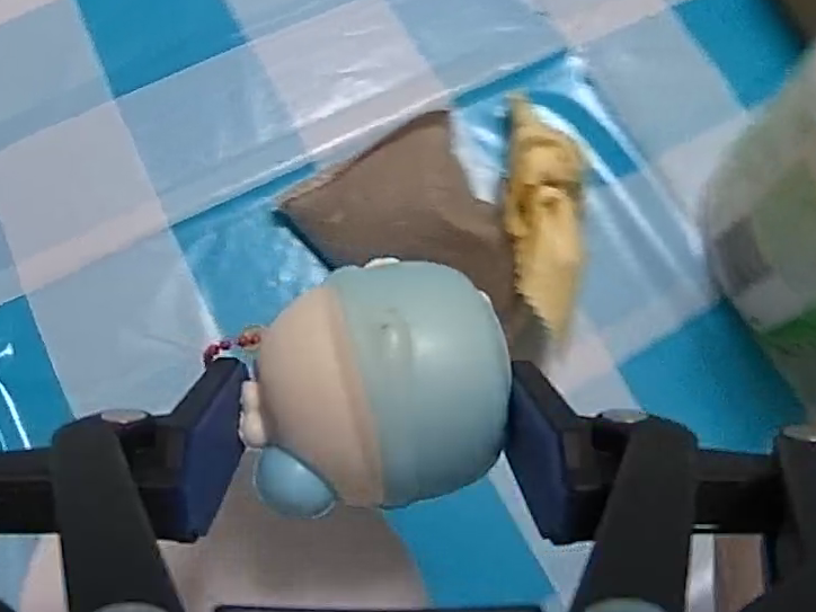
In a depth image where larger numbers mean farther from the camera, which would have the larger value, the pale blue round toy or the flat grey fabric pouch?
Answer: The flat grey fabric pouch
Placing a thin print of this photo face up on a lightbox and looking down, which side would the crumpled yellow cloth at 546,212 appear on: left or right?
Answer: Right
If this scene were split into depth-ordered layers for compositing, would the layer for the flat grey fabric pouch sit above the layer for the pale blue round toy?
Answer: No
